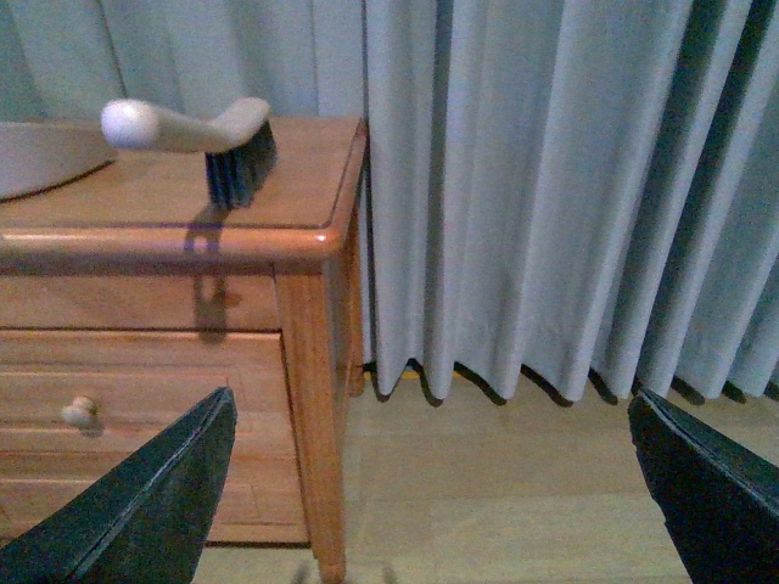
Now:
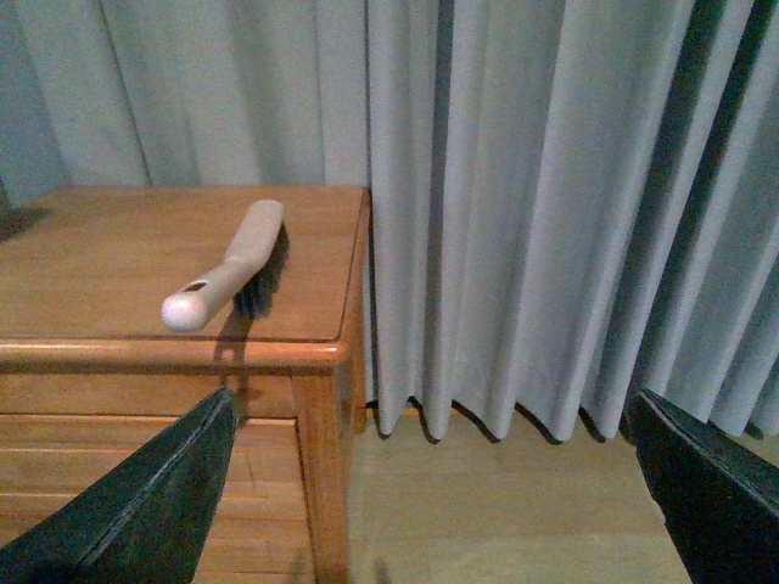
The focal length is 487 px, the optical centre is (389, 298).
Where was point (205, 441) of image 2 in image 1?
on the gripper
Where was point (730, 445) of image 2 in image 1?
on the gripper
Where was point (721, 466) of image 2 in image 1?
on the gripper
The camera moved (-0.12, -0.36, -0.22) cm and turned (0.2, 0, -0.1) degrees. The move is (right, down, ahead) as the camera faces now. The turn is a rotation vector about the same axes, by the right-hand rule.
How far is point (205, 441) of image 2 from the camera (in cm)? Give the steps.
Same point in image 1: it moves with the camera, so can't triangulate
Depth ≈ 8.7 cm
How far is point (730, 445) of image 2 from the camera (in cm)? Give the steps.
Same point in image 1: it moves with the camera, so can't triangulate
Depth ≈ 8.0 cm
